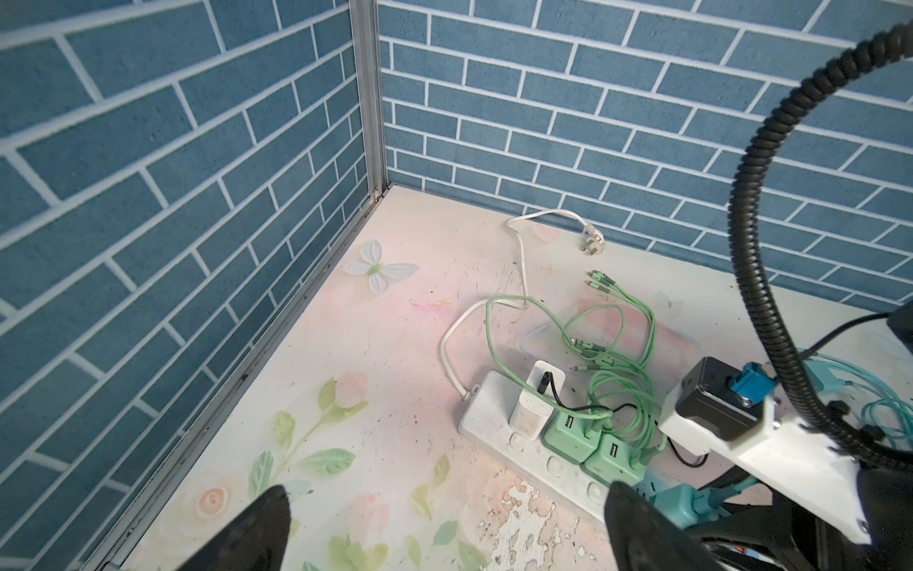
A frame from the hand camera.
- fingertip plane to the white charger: 172mm
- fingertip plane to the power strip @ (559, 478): 155mm
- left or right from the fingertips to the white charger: Right
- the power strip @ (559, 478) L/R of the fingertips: Right
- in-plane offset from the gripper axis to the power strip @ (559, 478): Right 119mm, down 197mm
